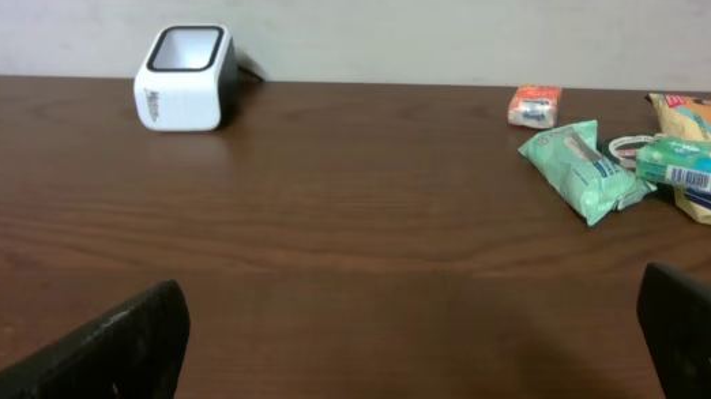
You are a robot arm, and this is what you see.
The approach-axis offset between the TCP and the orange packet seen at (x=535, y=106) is 41 centimetres.
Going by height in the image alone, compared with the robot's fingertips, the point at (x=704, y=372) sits lower.
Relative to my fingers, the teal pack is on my right.
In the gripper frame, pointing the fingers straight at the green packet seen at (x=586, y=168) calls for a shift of 16 centimetres right and 10 centimetres down.
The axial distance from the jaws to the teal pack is 24 centimetres.
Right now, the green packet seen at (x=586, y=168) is 33 centimetres from the gripper tips.
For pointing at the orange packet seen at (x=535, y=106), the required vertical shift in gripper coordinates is down.
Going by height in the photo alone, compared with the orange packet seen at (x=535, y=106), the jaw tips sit lower.
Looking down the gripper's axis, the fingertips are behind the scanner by 38 centimetres.
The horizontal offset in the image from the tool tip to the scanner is 23 centimetres left.
